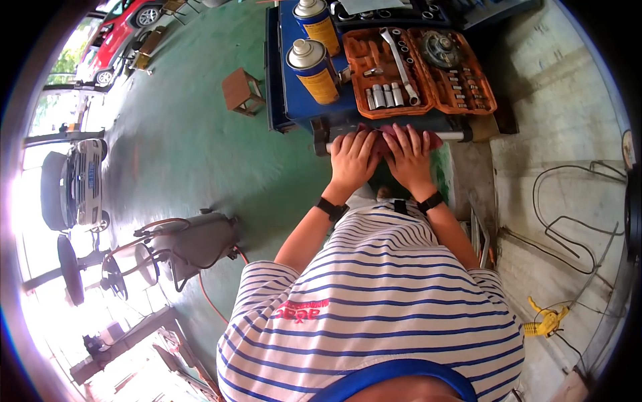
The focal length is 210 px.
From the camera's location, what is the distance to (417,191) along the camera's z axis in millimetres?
421

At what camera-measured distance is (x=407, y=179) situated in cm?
42.1

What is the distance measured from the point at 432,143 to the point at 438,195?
0.114 m

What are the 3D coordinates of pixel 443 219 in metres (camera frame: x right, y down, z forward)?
(0.235, 0.008, 0.373)

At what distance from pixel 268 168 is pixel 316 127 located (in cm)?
107.6

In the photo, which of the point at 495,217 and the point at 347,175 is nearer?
the point at 347,175

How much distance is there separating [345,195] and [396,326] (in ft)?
1.006

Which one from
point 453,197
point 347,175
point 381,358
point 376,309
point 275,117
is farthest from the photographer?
point 453,197

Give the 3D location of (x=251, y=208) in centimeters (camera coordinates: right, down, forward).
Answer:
(-59.7, -5.8, 154.8)

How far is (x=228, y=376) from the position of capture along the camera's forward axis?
137 millimetres

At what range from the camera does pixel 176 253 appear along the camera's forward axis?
0.853 metres

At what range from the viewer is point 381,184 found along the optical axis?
48.43 inches

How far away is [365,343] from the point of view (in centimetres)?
15.3

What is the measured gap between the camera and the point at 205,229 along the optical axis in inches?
45.34

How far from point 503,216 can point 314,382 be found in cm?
79.6

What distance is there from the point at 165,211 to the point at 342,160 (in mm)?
2316

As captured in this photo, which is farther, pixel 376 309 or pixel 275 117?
pixel 275 117

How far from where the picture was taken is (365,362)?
0.453 feet

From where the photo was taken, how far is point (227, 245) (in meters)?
1.371

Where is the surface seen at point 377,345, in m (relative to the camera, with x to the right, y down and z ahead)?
(0.043, 0.113, 0.149)

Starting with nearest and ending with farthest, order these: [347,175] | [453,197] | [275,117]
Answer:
[347,175]
[275,117]
[453,197]

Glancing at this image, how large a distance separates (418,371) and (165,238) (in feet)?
3.787
